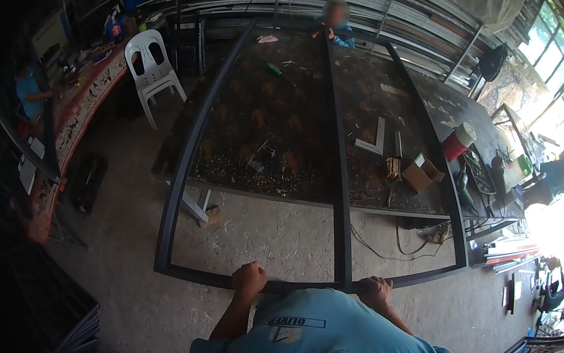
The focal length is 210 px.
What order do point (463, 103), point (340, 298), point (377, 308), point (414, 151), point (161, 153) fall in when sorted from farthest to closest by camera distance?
point (463, 103), point (414, 151), point (161, 153), point (377, 308), point (340, 298)

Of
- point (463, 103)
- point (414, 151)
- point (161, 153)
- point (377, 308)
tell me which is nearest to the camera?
point (377, 308)

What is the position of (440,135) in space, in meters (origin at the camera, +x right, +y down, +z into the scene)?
(0.850, -0.220, 0.852)

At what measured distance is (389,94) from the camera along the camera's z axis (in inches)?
39.73

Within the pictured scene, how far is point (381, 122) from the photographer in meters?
0.887

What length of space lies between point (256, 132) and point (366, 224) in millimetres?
1072

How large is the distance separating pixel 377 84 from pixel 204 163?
1.025 m

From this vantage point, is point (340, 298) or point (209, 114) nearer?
point (340, 298)

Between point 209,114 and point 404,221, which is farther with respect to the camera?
point 404,221

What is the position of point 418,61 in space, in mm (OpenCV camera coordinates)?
(1487, -1290, 1660)

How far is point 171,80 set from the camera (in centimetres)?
144.3

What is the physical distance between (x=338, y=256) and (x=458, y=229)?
0.583m

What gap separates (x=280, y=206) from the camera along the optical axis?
4.716ft

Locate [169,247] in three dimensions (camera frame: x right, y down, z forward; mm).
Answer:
(-364, 223, 556)

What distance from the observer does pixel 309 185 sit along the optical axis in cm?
70.5

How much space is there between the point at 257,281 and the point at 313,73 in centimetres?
101.0

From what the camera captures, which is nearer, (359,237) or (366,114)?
(366,114)

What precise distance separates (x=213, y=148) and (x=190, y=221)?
80.0 cm

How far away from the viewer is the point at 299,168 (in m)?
0.736

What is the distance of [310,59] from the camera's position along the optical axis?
1077 mm

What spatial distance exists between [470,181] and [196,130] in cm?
132.4

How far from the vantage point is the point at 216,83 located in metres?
0.873

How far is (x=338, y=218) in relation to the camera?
641 millimetres
